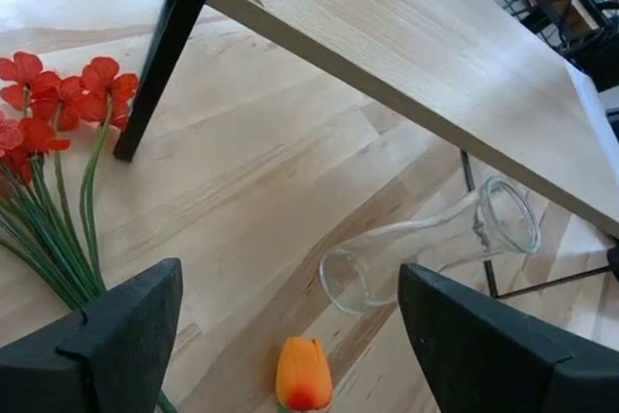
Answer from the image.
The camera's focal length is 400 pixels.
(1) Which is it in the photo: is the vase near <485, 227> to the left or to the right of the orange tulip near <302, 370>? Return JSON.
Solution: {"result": "right"}
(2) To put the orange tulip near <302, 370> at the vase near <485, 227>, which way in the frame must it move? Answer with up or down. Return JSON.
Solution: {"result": "up"}
